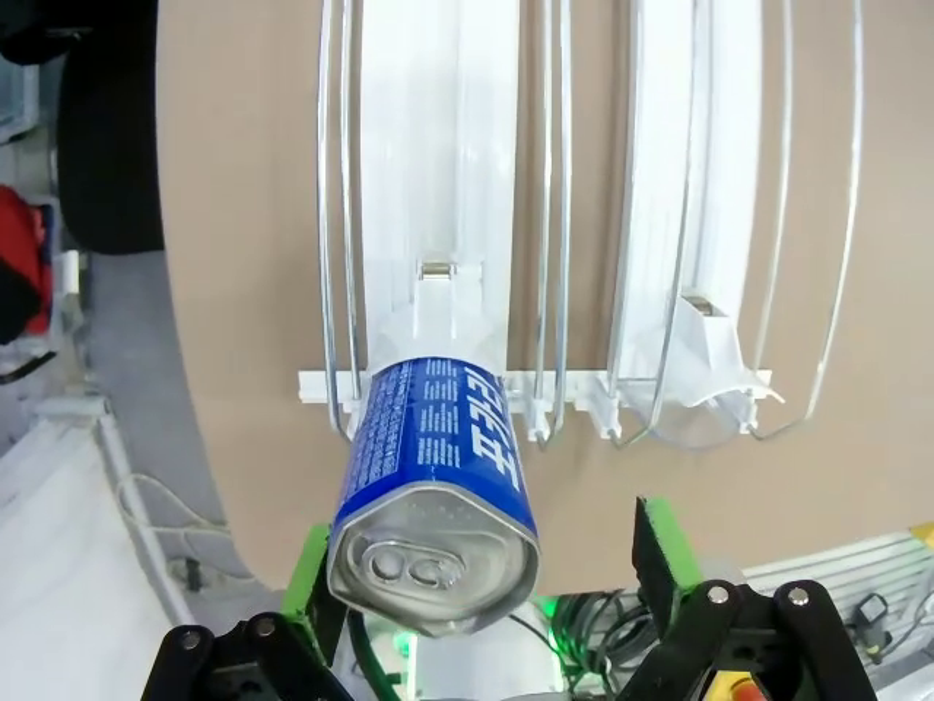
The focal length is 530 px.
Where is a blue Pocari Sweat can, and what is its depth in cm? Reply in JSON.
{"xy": [440, 484], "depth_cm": 11.5}
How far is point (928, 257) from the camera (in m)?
0.240
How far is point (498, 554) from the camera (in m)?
0.122
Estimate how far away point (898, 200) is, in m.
0.225
